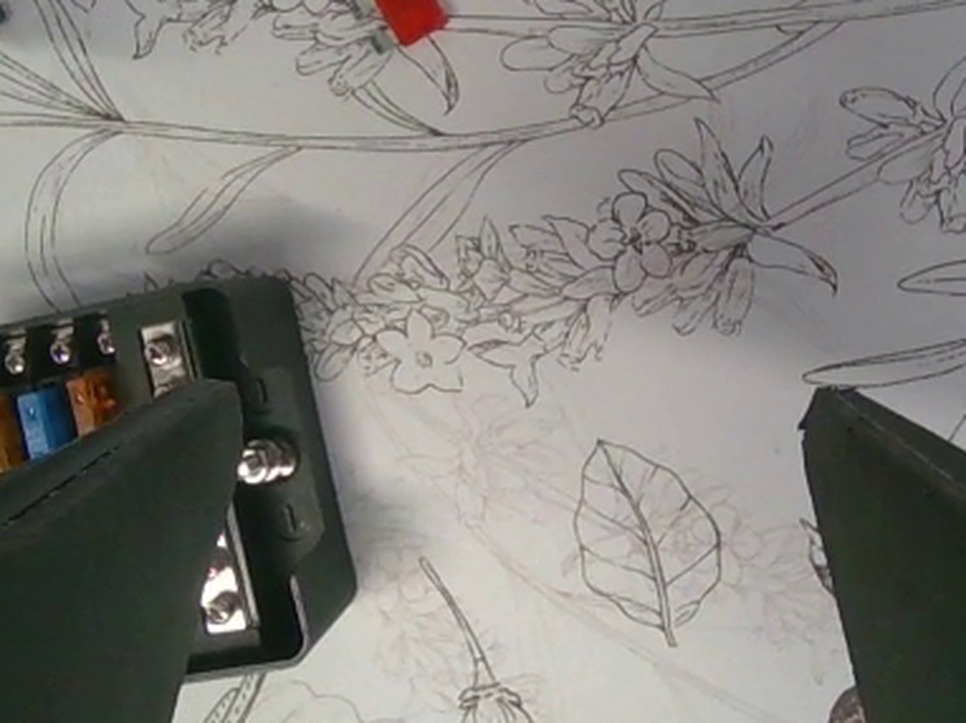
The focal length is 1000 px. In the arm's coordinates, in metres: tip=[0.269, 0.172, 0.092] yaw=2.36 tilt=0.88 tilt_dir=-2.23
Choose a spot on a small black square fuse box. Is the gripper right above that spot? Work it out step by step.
Small black square fuse box: at (26, 385)
Where the gripper would land: (565, 362)
Offset right in the picture ≈ -0.121 m
Offset up in the picture ≈ -0.004 m
Picture right, in the arm's axes = (cos(yaw), sin(yaw)) = (cos(2.36), sin(2.36)) = (-0.710, 0.704)
Picture up, in the arm's axes = (-sin(yaw), cos(yaw)) = (-0.704, -0.710)
Move = offset right * picture right + offset up * picture up = -0.121 * (-0.710, 0.704) + (-0.004) * (-0.704, -0.710) = (0.089, -0.082) m
Goal = tip + move = (0.269, 0.172) + (0.089, -0.082) = (0.358, 0.090) m
Distance to move = sqrt(0.089^2 + (-0.082)^2) = 0.121 m
Lined up (within 0.02 m)? 0.121 >= 0.02, so no
